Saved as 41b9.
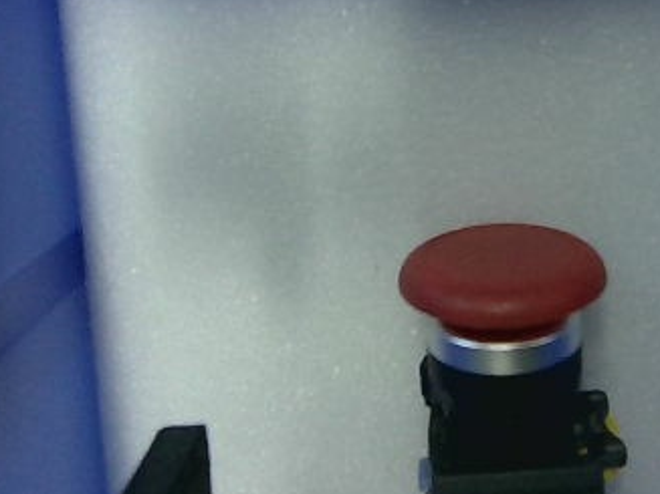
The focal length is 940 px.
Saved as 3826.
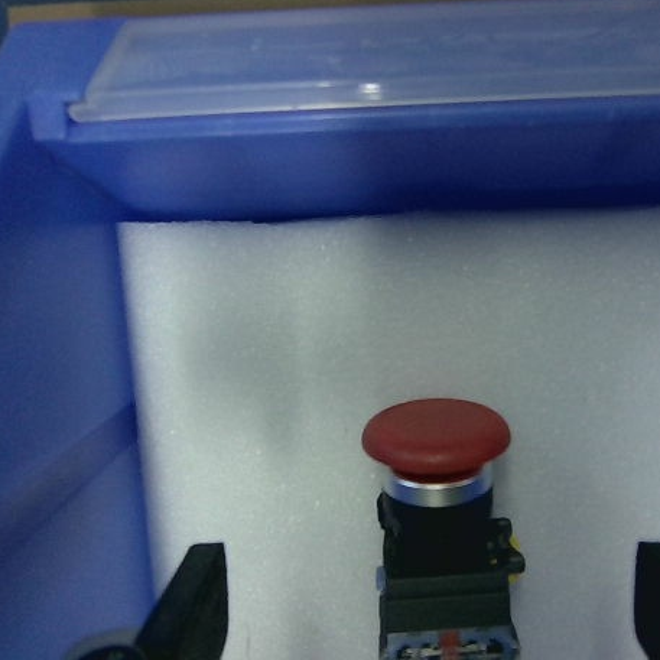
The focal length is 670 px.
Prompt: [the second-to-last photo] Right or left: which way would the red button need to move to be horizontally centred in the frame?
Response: left

